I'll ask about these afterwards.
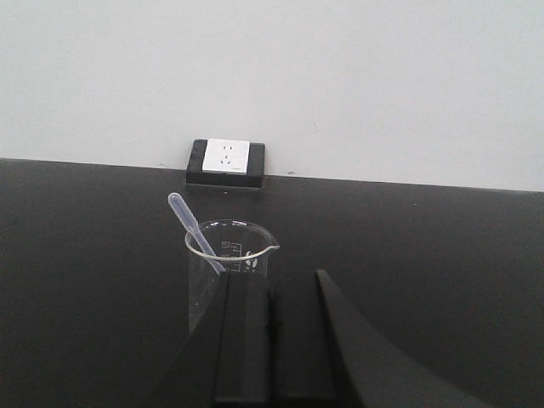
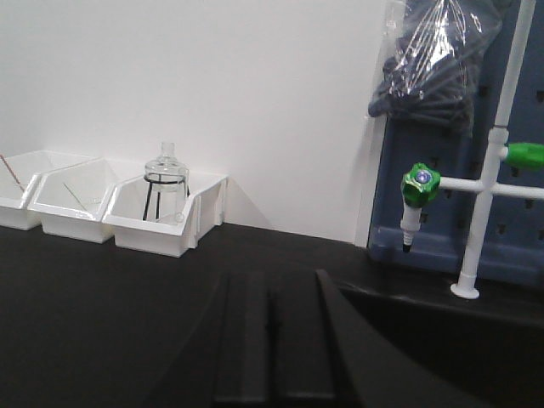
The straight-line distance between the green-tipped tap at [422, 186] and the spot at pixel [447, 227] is 36.4 cm.
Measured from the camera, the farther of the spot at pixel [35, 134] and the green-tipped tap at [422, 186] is the spot at pixel [35, 134].
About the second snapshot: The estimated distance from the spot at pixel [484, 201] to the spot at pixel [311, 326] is 64.4 cm.
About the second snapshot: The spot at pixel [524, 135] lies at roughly 73.5 cm from the camera.
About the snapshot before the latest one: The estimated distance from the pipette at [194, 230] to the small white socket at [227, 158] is 46.4 cm.
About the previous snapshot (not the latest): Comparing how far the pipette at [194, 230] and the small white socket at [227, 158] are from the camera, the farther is the small white socket.
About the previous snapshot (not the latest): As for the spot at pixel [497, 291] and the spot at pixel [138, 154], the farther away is the spot at pixel [138, 154].
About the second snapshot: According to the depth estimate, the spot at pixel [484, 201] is 64.9 cm from the camera.
